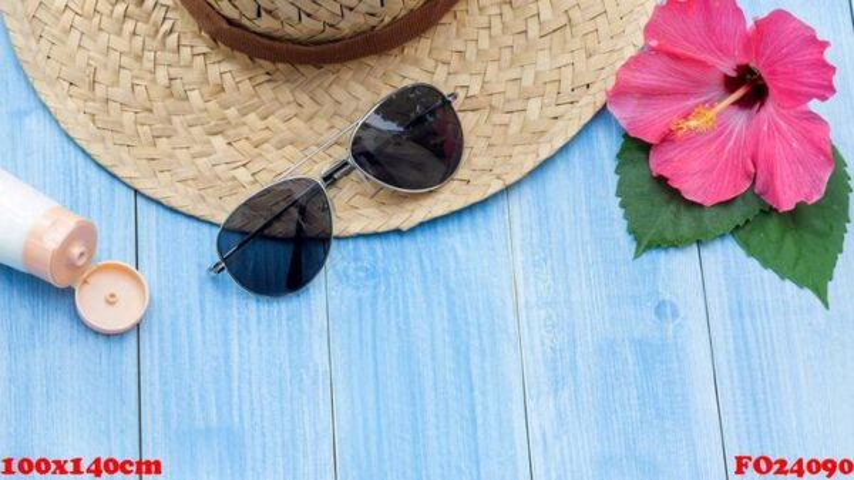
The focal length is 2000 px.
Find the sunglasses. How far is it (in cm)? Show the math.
Pixel: (303, 204)
Edges: (212, 272), (454, 98)
Size in the image = √((454 - 212)² + (272 - 98)²) = 298 px
Actual size ≈ 13.8 cm
Distance from the camera = focal length × actual size / size in the image = 2000 × 13.8 / 298 = 92.6 cm
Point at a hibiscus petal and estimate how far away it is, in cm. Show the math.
Pixel: (661, 93)
Edges: (608, 108), (722, 74)
Size in the image = √((722 - 608)² + (108 - 74)²) = 119 px
Actual size ≈ 5.5 cm
Distance from the camera = focal length × actual size / size in the image = 2000 × 5.5 / 119 = 92.4 cm
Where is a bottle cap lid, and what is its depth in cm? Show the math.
Pixel: (111, 298)
Edges: (77, 312), (147, 284)
Size in the image = √((147 - 77)² + (312 - 284)²) = 75 px
Actual size ≈ 3.5 cm
Distance from the camera = focal length × actual size / size in the image = 2000 × 3.5 / 75 = 93.3 cm
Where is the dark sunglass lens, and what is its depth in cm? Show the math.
Pixel: (278, 237)
Edges: (236, 281), (322, 188)
Size in the image = √((322 - 236)² + (281 - 188)²) = 127 px
Actual size ≈ 5.8 cm
Distance from the camera = focal length × actual size / size in the image = 2000 × 5.8 / 127 = 91.3 cm
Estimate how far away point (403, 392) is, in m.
0.933
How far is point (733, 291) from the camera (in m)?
0.949
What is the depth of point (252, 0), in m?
0.863
